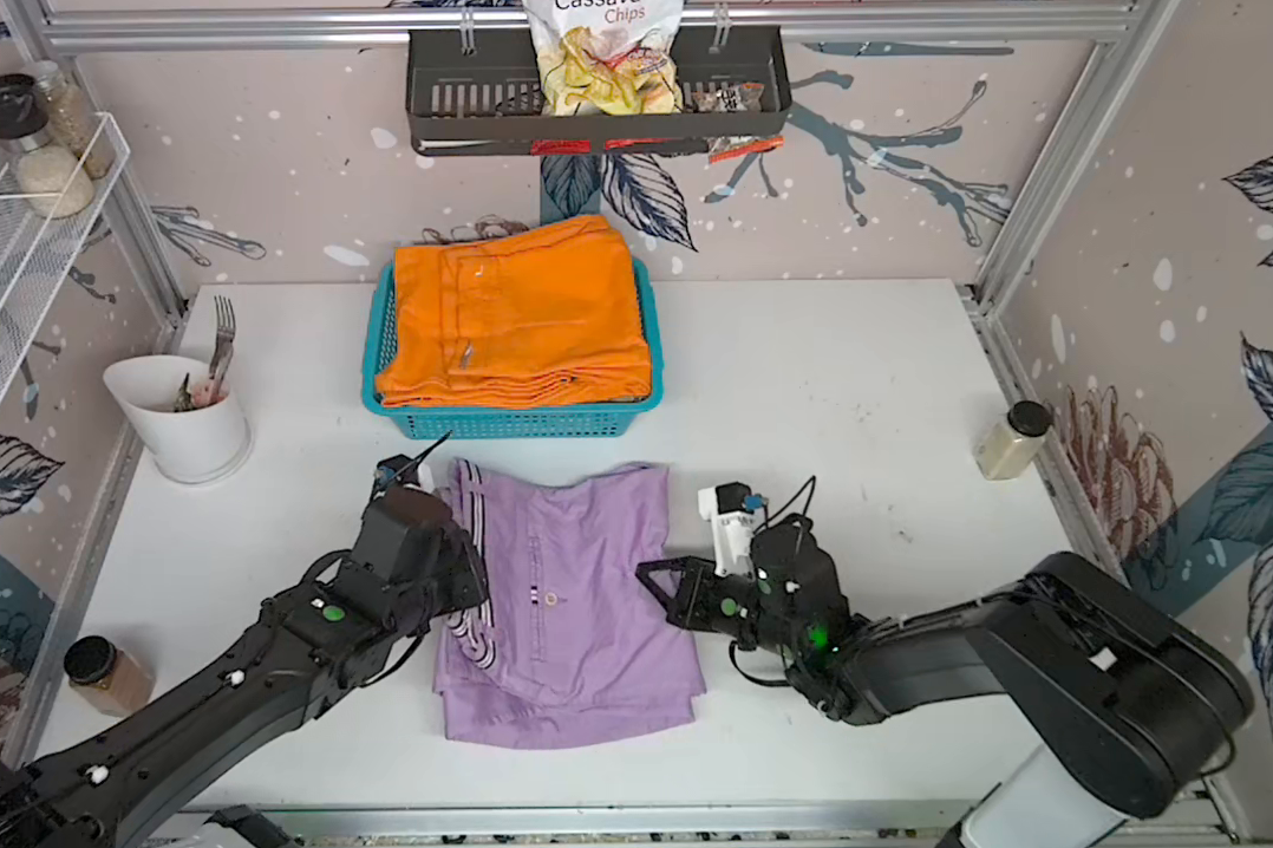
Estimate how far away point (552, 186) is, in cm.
116.1
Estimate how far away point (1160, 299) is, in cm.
94.0
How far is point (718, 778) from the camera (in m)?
0.838
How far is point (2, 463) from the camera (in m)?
0.914
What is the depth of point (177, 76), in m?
1.025
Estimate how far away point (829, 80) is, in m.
1.059
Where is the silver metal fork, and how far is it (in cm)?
(221, 353), 103.1 cm
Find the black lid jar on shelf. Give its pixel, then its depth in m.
(18, 106), 0.792 m
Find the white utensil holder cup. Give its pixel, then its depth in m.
(193, 425), 0.958 m
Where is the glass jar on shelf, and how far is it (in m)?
(69, 109), 0.865 m
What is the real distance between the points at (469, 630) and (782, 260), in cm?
72.4
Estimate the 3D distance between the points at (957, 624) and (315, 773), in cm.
64.9
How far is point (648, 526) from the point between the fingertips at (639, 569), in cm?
4.8
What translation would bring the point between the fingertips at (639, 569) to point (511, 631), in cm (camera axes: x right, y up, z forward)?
-13.4, -5.0, -4.9
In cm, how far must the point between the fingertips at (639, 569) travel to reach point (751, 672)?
15.9
